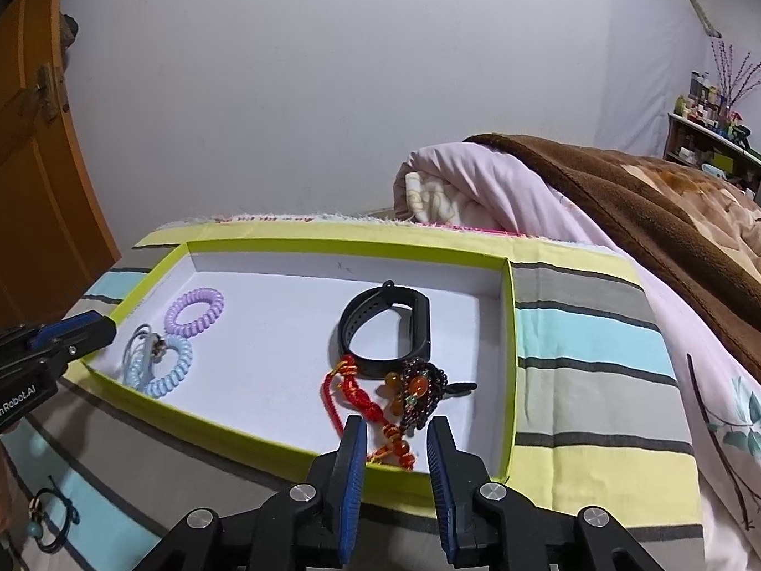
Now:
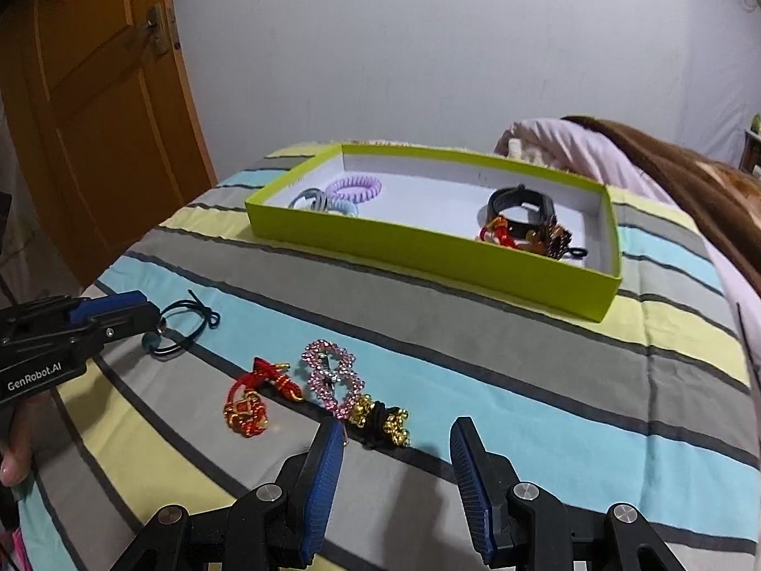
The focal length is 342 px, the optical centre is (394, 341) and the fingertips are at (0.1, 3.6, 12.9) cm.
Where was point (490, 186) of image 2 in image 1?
[353, 279]
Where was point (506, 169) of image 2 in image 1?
[373, 255]
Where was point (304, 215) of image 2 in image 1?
[124, 388]
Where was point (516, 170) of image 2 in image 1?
[385, 254]
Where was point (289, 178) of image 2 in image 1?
[138, 296]
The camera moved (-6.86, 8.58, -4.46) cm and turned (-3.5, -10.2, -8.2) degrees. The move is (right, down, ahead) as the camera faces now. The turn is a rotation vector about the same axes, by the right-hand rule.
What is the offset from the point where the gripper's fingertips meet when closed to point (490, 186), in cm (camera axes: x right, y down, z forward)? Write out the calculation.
In image 1: (353, 279)
Lens distortion: too large to triangulate
Depth by eye ≈ 29.5 cm
Right of the camera ≈ 9.2 cm
Down from the camera ≈ -14.9 cm
Offset = (right, down, depth) - fingertips = (9.2, -14.9, 29.5) - (0.1, 3.6, 12.9) = (9.1, -18.5, 16.6) cm
Between the fingers? no
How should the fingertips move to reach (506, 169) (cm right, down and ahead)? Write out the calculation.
In image 1: (373, 255)
Lens distortion: too large to triangulate
Depth by eye ≈ 27.9 cm
Right of the camera ≈ 10.5 cm
Down from the camera ≈ -16.1 cm
Offset = (right, down, depth) - fingertips = (10.5, -16.1, 27.9) - (0.1, 3.6, 12.9) = (10.4, -19.7, 15.0) cm
Between the fingers? no
